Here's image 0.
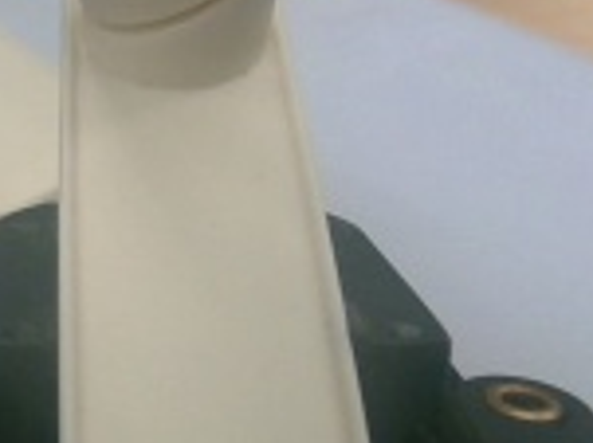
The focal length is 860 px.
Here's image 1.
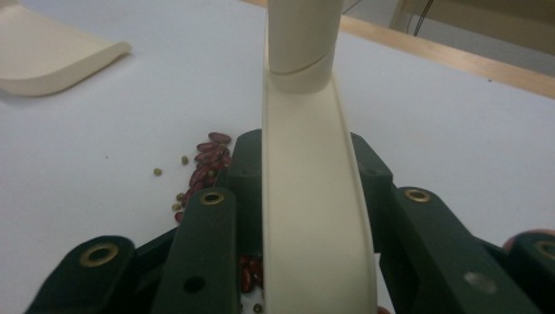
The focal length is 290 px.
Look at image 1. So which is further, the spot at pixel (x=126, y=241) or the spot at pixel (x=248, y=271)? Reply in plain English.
The spot at pixel (x=248, y=271) is further away.
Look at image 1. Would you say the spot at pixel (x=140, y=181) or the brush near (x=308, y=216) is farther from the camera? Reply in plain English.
The spot at pixel (x=140, y=181) is the farther one.
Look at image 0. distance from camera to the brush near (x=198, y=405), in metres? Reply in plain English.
Roughly 0.072m from the viewpoint.
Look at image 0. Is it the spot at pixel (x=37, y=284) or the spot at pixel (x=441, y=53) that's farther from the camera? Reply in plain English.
The spot at pixel (x=441, y=53), it's more distant.
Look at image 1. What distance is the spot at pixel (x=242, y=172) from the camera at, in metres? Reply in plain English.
Roughly 0.082m.
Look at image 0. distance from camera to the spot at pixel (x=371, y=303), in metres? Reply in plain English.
Its depth is about 0.089m.
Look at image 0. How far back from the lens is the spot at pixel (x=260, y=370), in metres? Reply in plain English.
Estimated at 0.075m.
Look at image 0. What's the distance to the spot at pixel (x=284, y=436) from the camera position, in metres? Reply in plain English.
Looks like 0.072m.
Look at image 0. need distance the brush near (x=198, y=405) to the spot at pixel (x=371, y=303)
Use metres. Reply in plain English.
It's about 0.024m.
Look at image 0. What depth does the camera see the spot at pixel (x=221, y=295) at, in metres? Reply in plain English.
The spot at pixel (x=221, y=295) sits about 0.079m away.
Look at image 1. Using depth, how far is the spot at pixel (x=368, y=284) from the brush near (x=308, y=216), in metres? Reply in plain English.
It comes to 0.020m.
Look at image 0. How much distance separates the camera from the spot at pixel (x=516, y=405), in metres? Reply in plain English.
The camera is 0.079m from the spot at pixel (x=516, y=405).
